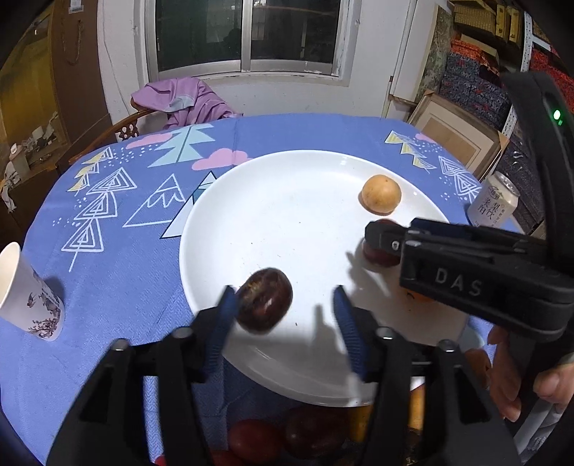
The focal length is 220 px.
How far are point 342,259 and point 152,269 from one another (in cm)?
17.2

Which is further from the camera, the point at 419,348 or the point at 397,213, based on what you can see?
the point at 397,213

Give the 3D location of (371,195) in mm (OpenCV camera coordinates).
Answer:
(93, -43, 217)

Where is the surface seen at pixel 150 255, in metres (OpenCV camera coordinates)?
(-0.127, 0.019, 0.183)

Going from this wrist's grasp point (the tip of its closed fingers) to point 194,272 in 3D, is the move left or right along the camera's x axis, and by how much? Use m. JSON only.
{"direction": "left", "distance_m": 0.060}

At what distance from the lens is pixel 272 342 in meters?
0.135

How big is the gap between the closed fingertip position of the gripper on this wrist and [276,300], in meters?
0.006

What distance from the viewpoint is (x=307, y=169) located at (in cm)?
24.6

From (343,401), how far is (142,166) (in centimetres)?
36.6

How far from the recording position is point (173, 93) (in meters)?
0.680

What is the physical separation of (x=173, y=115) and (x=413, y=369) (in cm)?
101.6

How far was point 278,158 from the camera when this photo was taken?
0.237 metres

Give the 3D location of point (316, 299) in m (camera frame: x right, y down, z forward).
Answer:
(0.025, 0.049, 0.164)

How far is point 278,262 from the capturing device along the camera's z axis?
0.183m

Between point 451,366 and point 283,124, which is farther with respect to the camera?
point 283,124

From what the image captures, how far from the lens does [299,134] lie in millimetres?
343

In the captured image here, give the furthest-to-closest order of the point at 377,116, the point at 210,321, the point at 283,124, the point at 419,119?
1. the point at 377,116
2. the point at 419,119
3. the point at 283,124
4. the point at 210,321

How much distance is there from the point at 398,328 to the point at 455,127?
129.5 centimetres

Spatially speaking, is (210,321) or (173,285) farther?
(173,285)

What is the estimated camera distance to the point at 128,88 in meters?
0.751

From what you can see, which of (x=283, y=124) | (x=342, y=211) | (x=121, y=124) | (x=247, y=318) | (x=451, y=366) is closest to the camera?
(x=451, y=366)

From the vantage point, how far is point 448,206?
267 millimetres

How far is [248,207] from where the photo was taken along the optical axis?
0.212m

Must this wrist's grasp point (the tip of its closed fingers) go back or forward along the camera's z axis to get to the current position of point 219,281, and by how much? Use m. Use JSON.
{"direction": "forward", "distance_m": 0.023}

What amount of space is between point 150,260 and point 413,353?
20.9 centimetres

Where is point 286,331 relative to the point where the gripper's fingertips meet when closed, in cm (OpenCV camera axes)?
(0.3, 3.1, 1.3)

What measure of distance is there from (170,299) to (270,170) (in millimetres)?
164
